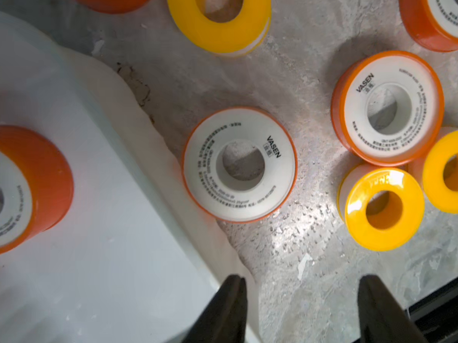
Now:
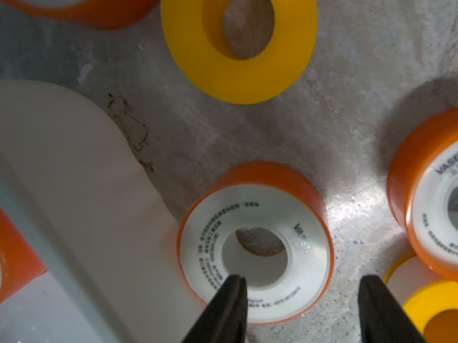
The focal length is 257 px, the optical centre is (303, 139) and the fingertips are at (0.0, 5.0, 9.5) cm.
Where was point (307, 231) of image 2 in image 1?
[277, 141]
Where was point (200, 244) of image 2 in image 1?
[199, 160]
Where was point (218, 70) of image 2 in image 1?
[208, 30]
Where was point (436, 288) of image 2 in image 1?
[369, 177]
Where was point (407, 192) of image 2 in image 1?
[340, 107]
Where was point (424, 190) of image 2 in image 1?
[351, 104]
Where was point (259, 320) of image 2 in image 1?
[247, 218]
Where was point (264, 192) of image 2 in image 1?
[245, 113]
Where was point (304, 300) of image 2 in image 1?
[280, 195]
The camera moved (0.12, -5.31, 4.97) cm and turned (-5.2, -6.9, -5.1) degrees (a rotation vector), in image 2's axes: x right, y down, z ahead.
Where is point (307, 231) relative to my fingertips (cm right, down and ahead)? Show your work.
Match in image 1: (277, 141)
Lens distortion: small
Without the rotation = (277, 141) rotated by (5.2, 6.9, 5.1) degrees = (309, 117)
Disparity in y = 117 - 231 = -114 px
Pixels from centre = 117 - 139 = -22 px
Depth = (focal length * move down - pixels from centre * move ahead) / disparity = (257 * (-5.31) - (-22) * 4.97) / (-114) = (-1364.67 - (-109.34)) / (-114) = -1255.33 / (-114) = 11.0 cm
Right of the camera: about 0.2 cm
Down from the camera: about 3.7 cm
From the fingertips = (right, down, depth) - fingertips = (0.2, 3.7, 11.0) - (0.0, 5.0, 9.5) = (0.2, -1.3, 1.5) cm
Would the fingertips close on that exact spot? no
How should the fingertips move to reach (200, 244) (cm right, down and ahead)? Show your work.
Match in image 1: (199, 160)
Lens distortion: small
Without the rotation = (199, 160) rotated by (5.2, 6.9, 5.1) degrees = (233, 129)
Disparity in y = 129 - 244 = -115 px
Pixels from centre = 129 - 139 = -10 px
Depth = (focal length * move down - pixels from centre * move ahead) / disparity = (257 * (-5.31) - (-10) * 4.97) / (-115) = (-1364.67 - (-49.7)) / (-115) = -1314.97 / (-115) = 11.4 cm
Right of the camera: about -4.6 cm
Down from the camera: about 4.4 cm
From the fingertips = (right, down, depth) - fingertips = (-4.6, 4.4, 11.4) - (0.0, 5.0, 9.5) = (-4.6, -0.6, 1.9) cm
Would the fingertips close on that exact spot? no
